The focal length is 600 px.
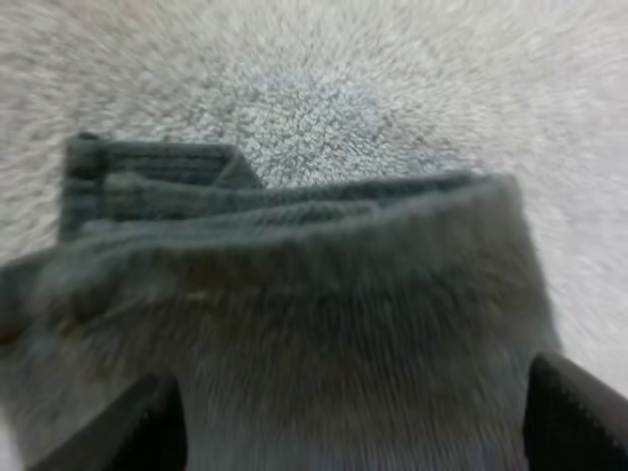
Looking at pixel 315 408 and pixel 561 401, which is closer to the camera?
pixel 561 401

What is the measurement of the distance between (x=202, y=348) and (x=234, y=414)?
16 mm

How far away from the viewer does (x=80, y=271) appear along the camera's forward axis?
0.127 meters

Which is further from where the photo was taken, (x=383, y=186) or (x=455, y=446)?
(x=383, y=186)

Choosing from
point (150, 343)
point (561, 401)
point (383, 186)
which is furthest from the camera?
point (383, 186)

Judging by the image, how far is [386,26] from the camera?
16.2 centimetres

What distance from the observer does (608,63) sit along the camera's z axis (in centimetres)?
16.4

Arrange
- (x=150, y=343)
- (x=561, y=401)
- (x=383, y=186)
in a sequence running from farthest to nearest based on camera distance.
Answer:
(x=383, y=186)
(x=150, y=343)
(x=561, y=401)

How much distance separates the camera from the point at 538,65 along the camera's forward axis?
6.48 inches

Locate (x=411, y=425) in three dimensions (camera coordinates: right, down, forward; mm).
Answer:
(18, 39, 130)

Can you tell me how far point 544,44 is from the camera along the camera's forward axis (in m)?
0.163

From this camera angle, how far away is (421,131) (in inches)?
6.65

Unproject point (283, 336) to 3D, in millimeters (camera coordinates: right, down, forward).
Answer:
(-9, 19, 127)

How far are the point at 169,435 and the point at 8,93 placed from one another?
0.413ft

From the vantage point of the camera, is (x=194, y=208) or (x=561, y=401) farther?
(x=194, y=208)

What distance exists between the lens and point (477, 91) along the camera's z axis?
166 mm

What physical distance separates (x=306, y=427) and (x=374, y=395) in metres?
0.016

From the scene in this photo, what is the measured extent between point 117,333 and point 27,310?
2.1 cm

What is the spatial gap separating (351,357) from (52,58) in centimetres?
11.5

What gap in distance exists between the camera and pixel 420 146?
0.170 meters

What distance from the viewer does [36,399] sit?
131 mm

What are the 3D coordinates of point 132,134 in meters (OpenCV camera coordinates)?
(-0.052, -0.030, 0.161)

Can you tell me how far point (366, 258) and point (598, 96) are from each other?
8.9 centimetres
